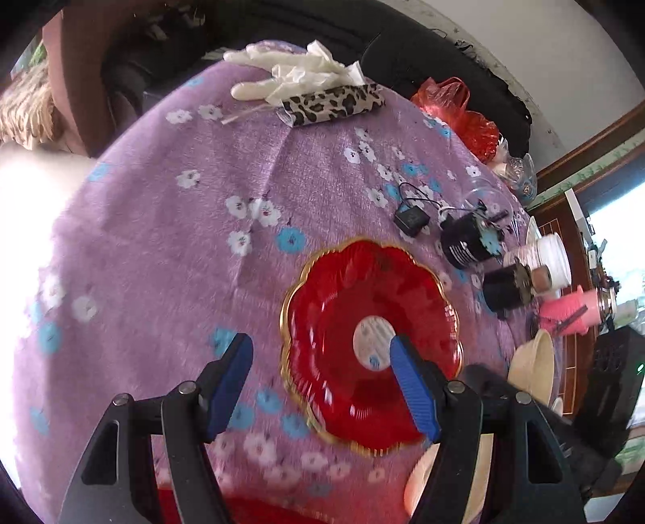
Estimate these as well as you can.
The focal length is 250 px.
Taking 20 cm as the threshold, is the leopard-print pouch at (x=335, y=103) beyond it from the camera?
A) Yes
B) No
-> A) Yes
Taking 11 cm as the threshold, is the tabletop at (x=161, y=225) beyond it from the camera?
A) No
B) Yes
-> B) Yes
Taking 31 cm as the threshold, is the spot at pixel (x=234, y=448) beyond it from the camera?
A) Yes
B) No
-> B) No
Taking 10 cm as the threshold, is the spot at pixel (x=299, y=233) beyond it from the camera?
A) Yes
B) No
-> A) Yes
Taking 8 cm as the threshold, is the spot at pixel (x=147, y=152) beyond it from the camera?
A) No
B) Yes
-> B) Yes
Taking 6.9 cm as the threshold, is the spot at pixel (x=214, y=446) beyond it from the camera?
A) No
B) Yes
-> B) Yes
